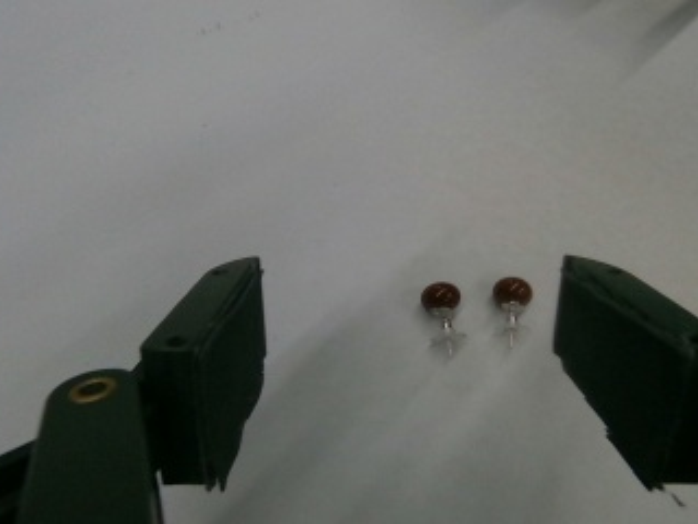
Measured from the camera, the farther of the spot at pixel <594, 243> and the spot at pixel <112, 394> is the spot at pixel <594, 243>.
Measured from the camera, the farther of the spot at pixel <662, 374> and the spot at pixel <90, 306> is the spot at pixel <90, 306>.
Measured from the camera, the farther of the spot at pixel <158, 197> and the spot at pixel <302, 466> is the spot at pixel <158, 197>.
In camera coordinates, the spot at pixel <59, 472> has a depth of 53 millimeters.
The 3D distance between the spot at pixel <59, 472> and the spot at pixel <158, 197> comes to 115 millimeters.
